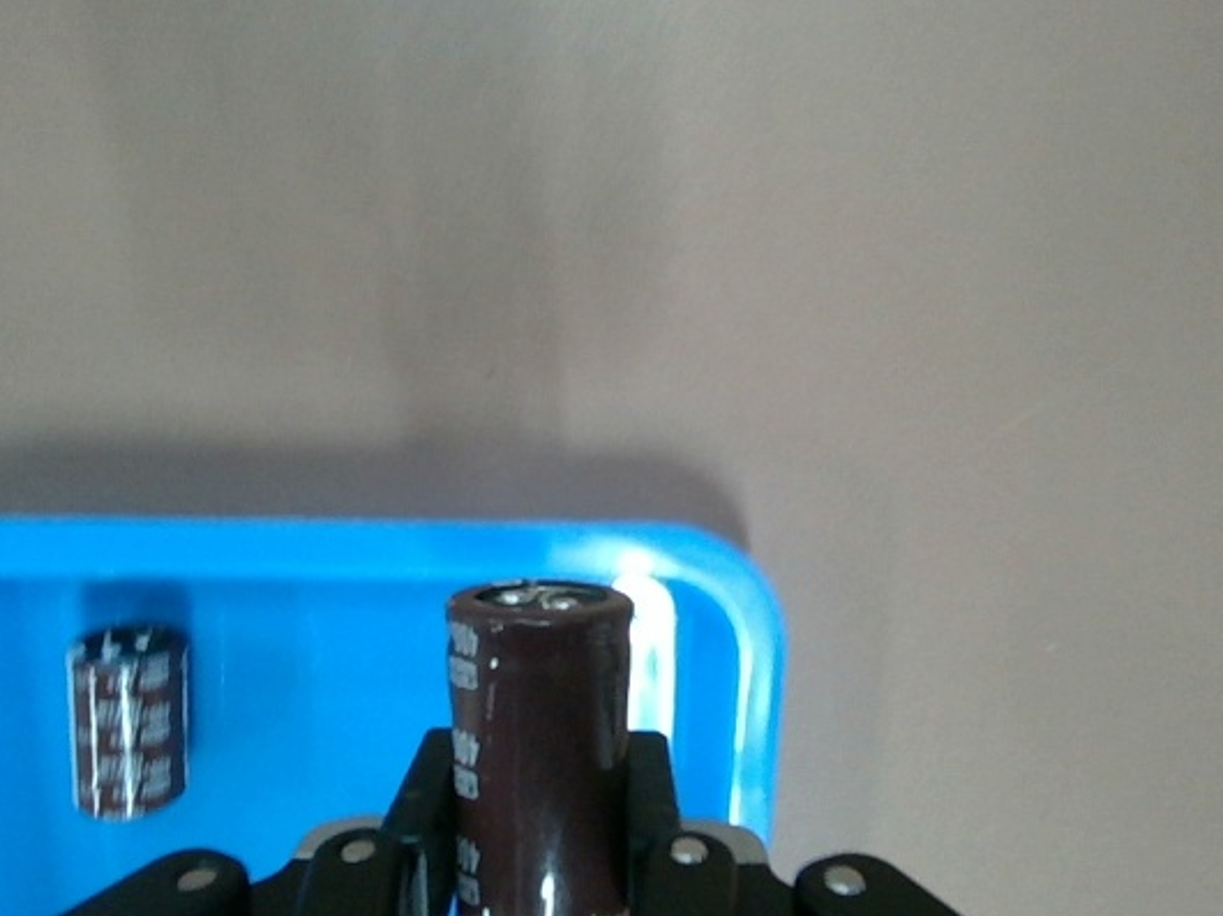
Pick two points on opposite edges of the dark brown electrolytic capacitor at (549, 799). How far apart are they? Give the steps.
Actual span ≈ 2.6 cm
Endpoints: (455, 799), (626, 799)
Span in pixels = 626 - 455 = 171 px
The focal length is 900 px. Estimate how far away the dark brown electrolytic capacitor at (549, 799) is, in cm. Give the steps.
Distance = focal length × actual span / span in pixels = 900 × 2.6 / 171 = 13.7 cm
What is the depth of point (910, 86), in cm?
24.1
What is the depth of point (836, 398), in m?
0.259
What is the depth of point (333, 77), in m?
0.230
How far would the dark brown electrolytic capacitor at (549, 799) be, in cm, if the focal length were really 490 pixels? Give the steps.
Distance = focal length × actual span / span in pixels = 490 × 2.6 / 171 = 7.5 cm
